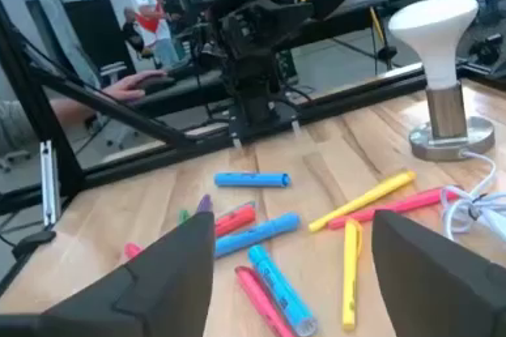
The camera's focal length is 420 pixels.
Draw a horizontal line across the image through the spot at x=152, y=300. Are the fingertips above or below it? above
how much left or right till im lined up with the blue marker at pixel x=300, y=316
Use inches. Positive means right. 0.8
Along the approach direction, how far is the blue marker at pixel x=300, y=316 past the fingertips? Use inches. 6.1
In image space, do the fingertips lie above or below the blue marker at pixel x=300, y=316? above
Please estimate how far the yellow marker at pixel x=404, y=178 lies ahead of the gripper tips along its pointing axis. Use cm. 33.5
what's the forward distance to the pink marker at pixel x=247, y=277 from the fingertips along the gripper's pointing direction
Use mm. 223
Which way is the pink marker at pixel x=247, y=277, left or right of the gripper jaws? left
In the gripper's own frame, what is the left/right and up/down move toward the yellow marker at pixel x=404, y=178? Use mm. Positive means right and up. 153, -132
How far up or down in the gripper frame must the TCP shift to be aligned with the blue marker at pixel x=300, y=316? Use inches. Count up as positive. -6.5
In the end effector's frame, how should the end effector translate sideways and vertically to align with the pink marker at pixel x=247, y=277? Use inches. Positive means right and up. -0.7, -7.1
